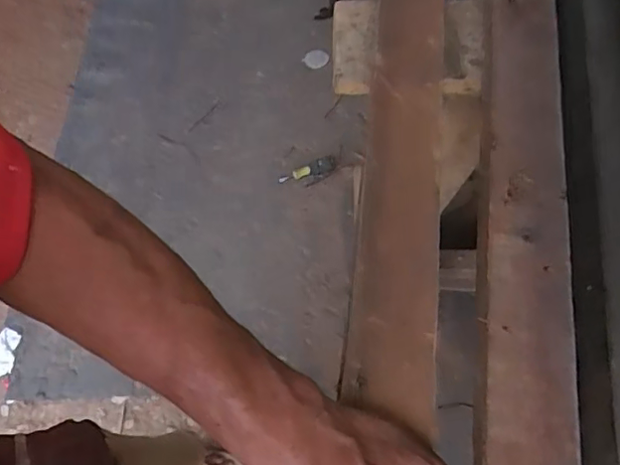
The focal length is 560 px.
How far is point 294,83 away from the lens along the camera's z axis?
4.942 ft

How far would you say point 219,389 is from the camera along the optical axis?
0.942 ft

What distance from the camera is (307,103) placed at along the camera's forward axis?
1.472 meters

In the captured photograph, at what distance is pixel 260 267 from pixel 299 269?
9.1cm

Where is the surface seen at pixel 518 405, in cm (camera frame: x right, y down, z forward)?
(13.3, 11.1, 36.4)

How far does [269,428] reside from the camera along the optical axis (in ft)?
0.949

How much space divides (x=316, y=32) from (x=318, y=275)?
688 mm

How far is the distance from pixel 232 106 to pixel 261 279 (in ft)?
1.570

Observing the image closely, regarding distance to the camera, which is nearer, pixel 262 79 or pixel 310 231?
pixel 310 231

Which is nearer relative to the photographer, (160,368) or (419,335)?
(160,368)

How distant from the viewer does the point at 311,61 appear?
1.515m

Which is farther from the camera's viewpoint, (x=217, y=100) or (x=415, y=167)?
(x=217, y=100)

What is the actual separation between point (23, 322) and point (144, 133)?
55.7 centimetres

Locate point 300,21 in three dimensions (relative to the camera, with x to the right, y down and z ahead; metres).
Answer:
(-0.027, -0.577, 1.527)

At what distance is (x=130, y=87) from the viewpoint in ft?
4.904

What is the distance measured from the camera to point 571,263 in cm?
40.2

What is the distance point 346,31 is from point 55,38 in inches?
48.97

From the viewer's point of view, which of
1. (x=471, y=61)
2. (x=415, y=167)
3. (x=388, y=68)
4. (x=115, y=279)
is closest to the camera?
(x=115, y=279)

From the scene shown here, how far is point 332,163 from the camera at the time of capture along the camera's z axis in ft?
4.487

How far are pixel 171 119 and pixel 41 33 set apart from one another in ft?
1.432

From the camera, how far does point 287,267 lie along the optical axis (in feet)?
4.264

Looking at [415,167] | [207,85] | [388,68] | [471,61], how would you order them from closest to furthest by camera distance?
[415,167] < [388,68] < [471,61] < [207,85]

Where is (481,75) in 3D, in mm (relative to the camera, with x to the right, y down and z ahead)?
(159, -146, 527)
